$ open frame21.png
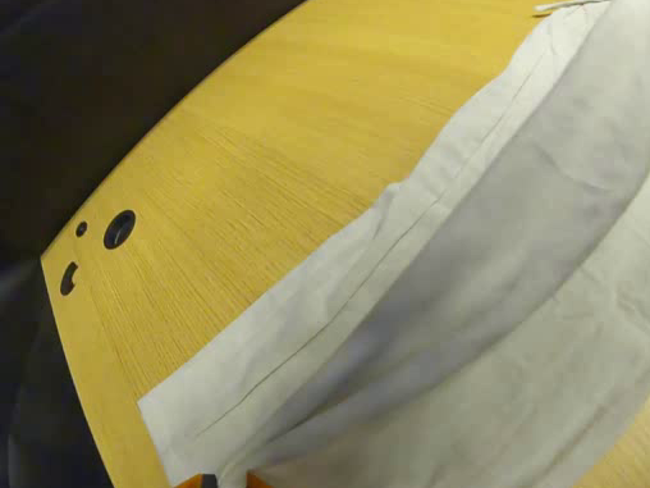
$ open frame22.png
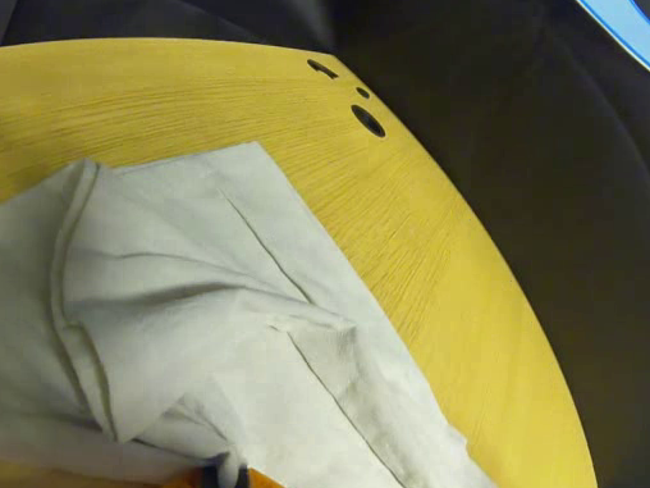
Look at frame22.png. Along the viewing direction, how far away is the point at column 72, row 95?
17.5 cm
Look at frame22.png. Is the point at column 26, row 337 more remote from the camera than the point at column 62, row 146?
No
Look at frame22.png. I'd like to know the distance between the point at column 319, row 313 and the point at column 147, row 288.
8.4 cm
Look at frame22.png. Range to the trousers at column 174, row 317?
13.7 cm
